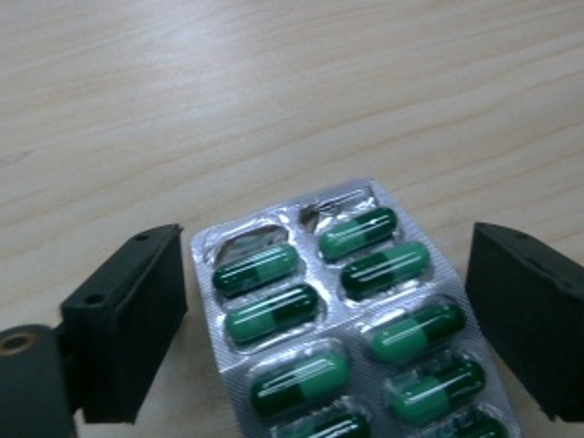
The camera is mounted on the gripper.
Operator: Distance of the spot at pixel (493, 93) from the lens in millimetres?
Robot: 140 mm
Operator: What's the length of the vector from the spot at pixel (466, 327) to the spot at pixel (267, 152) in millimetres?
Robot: 80 mm
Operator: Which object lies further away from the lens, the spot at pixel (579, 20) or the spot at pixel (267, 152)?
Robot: the spot at pixel (579, 20)
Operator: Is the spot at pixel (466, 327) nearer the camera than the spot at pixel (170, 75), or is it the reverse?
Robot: the spot at pixel (466, 327)
